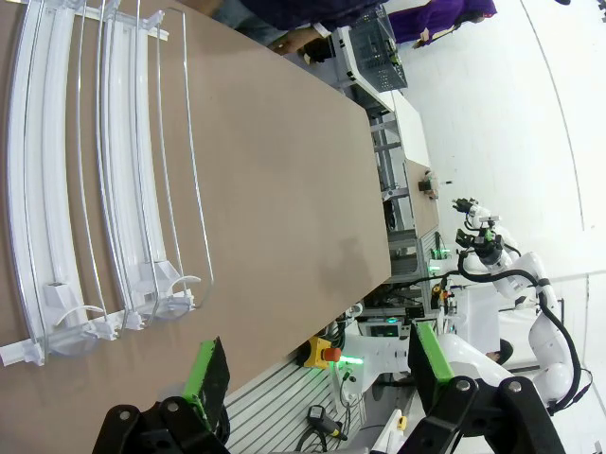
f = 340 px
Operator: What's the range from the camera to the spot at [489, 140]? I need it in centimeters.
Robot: 391.7 centimeters
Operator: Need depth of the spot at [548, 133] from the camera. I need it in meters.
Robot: 3.513 meters
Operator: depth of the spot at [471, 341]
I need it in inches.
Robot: 96.4 inches
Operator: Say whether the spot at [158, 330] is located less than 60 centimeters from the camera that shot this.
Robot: Yes
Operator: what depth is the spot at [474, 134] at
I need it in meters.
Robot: 3.994 meters
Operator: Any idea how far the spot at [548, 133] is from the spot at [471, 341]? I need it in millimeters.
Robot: 3039 millimeters
